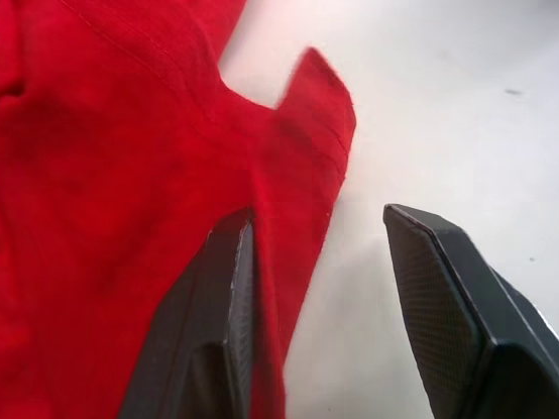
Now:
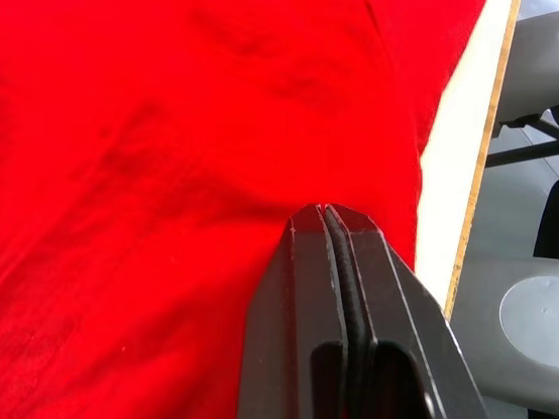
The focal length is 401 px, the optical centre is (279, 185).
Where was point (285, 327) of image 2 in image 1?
on the gripper
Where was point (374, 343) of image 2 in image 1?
on the gripper
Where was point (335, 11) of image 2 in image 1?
out of view
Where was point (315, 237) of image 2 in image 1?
on the gripper
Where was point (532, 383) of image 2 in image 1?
out of view
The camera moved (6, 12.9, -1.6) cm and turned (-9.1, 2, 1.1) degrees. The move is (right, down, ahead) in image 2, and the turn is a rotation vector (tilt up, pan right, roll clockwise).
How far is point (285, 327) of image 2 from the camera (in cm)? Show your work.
In image 1: it moves with the camera, so can't triangulate
Depth by eye ~ 6.0 cm
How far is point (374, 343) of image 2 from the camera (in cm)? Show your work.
In image 1: it moves with the camera, so can't triangulate
Depth by eye ~ 5.7 cm
